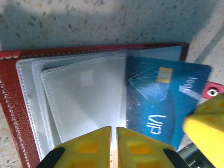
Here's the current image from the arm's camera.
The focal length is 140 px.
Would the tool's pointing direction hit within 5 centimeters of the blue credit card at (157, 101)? Yes.
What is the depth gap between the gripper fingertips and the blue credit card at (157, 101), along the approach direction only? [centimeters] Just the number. 2.1
